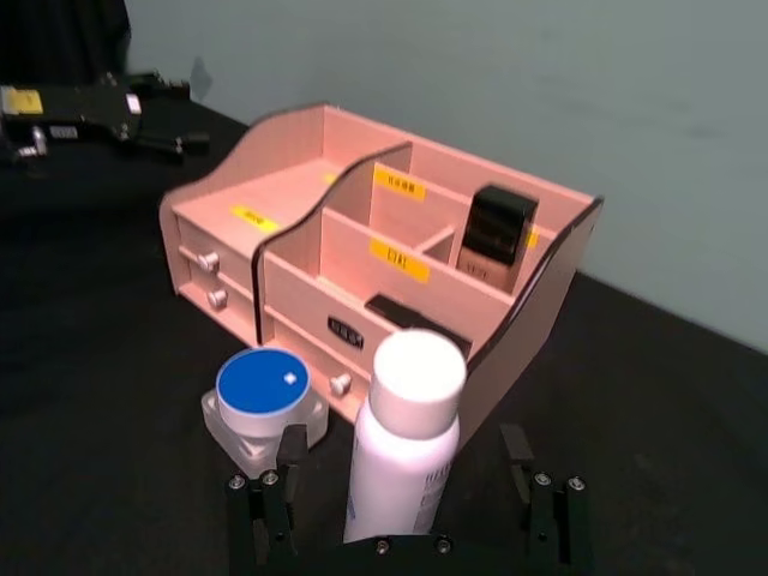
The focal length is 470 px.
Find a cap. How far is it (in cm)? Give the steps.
Position in the image: (420, 369)
Opposite edges: (403, 435), (429, 330)
Size in pixels = sqrt((429 - 403)^2 + (435 - 330)^2) = 108 px
True size ≈ 4.1 cm
Depth = focal length * true size / size in pixels = 470 * 4.1 / 108 = 17.8 cm
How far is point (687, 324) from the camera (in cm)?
45.9
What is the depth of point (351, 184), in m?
0.37
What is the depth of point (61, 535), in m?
0.25
